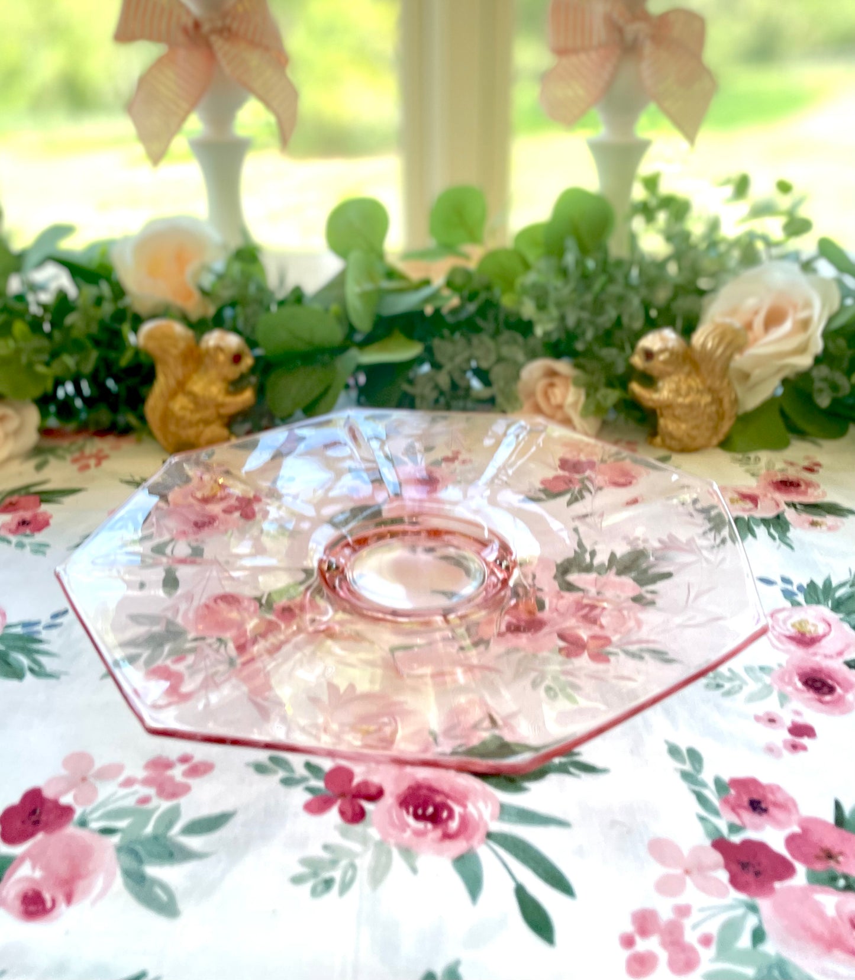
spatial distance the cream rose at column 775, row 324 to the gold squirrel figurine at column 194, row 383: 32.2 centimeters.
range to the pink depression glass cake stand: 63.0 centimeters.
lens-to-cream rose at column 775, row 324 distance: 80.1 centimeters.
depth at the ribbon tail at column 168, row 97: 83.5 centimeters.
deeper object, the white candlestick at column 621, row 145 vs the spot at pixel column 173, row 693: The white candlestick at column 621, row 145.
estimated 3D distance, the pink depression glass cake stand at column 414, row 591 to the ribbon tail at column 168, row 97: 36.8 centimeters.
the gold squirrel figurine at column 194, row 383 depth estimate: 79.0 centimeters.
